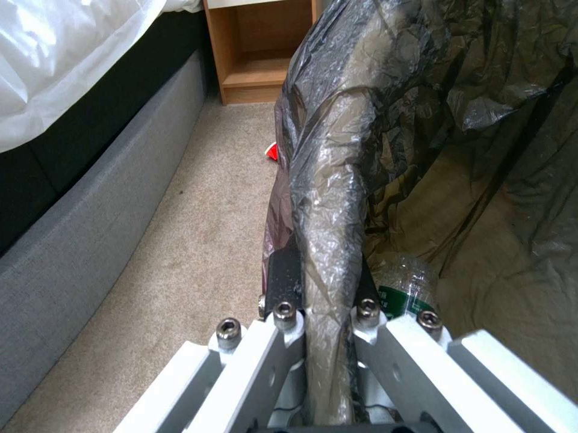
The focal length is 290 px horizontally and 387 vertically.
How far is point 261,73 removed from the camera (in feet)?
3.63

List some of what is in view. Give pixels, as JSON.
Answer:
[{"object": "bottle", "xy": [404, 288]}]

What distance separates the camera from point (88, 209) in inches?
22.93

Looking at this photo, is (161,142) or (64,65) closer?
(64,65)

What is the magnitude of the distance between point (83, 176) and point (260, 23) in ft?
2.75

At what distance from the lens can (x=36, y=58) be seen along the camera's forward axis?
18.34 inches

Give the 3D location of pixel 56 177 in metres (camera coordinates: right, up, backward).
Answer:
(-0.435, 0.062, -0.549)

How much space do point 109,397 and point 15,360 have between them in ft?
0.53

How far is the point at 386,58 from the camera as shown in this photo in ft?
0.41

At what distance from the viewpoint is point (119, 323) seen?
59.5 cm

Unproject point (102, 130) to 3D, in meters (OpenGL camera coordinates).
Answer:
(-0.403, 0.148, -0.636)

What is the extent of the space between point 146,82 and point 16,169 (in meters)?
0.34

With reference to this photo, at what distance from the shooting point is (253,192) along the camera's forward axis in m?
0.79

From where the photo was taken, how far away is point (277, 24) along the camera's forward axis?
1.17 m

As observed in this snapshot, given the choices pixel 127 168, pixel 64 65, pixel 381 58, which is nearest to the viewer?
pixel 381 58

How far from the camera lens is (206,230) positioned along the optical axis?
2.361ft

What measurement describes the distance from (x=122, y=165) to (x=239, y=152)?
0.34 meters
